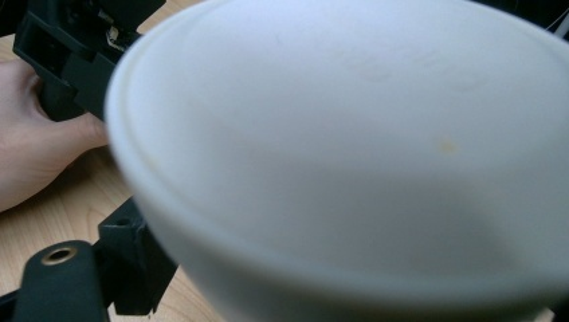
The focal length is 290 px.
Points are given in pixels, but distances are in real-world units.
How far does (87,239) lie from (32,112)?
74 millimetres

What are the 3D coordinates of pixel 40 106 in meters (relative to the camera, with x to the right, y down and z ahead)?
(-0.132, -0.029, 0.157)

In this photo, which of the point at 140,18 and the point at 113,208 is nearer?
the point at 140,18

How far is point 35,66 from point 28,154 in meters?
0.04

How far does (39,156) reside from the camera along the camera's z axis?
0.14 meters

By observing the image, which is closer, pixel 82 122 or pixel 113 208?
pixel 82 122

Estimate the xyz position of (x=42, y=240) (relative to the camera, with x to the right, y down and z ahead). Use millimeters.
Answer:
(-137, 45, 164)

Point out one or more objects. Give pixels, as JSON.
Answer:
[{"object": "lid", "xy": [349, 154]}]

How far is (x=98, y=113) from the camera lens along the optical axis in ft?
0.46

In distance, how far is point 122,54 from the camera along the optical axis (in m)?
0.14

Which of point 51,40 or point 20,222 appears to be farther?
point 20,222

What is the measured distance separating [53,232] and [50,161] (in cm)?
4.7

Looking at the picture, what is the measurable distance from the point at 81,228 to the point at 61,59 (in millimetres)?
94

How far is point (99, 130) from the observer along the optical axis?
5.84 inches

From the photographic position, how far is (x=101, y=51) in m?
0.14

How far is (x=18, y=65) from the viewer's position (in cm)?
15.3

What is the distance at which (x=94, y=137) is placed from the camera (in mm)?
150

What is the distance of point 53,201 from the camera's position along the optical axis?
0.18 meters
